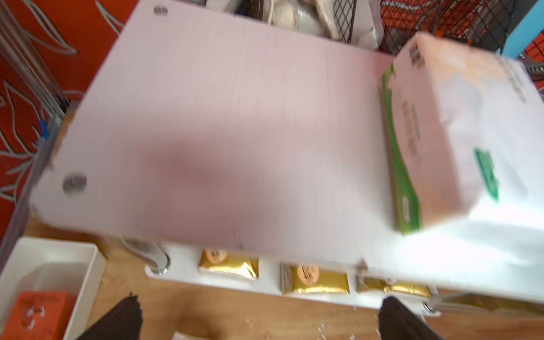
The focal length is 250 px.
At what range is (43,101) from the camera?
467 mm

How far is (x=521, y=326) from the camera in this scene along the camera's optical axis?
54.8cm

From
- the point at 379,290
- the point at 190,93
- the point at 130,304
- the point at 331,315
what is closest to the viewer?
the point at 130,304

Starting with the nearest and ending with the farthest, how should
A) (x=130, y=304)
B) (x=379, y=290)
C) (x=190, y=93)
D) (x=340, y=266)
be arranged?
(x=130, y=304) → (x=340, y=266) → (x=190, y=93) → (x=379, y=290)

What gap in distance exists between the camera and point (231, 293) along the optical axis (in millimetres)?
442

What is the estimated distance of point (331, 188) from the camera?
0.173m

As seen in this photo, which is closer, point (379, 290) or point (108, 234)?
point (108, 234)

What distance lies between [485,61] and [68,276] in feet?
1.874

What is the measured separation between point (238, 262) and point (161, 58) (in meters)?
0.249

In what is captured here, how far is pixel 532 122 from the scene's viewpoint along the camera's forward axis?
15.7 cm

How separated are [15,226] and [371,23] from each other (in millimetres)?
663

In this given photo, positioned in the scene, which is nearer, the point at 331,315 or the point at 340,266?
the point at 340,266

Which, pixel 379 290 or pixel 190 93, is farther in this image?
pixel 379 290

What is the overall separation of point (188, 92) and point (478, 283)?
228mm

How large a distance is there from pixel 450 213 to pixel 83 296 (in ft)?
1.436

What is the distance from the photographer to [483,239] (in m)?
0.151

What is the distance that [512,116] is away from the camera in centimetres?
15.5

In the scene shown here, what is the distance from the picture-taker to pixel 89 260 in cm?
39.2

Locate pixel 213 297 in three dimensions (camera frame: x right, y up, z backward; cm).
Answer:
(-10.4, -21.0, -43.3)

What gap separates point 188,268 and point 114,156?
28.7 cm

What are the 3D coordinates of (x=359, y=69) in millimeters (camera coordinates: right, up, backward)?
(79, 87, -235)

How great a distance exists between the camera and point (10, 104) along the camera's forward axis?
0.406 m

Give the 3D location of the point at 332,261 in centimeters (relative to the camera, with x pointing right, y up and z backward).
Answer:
(3.5, -5.1, -15.1)
